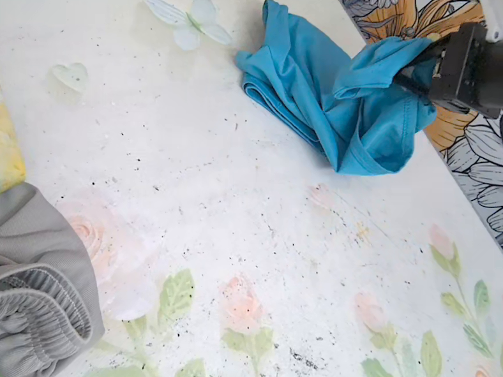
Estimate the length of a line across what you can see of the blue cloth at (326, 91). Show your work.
Real span: about 22.2 cm
Opposite edges: (241, 70), (433, 118)
Span in the image = sqrt((433 - 241)^2 + (118 - 70)^2) = 198 px
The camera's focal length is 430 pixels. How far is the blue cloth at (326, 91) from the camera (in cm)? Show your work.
Depth = focal length * real span / span in the image = 430 * 22.2 / 198 = 48.2 cm
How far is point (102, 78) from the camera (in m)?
0.43
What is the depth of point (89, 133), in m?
0.40
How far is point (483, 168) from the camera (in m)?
0.70
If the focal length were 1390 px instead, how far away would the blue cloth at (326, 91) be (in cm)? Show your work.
Depth = focal length * real span / span in the image = 1390 * 22.2 / 198 = 155.8 cm
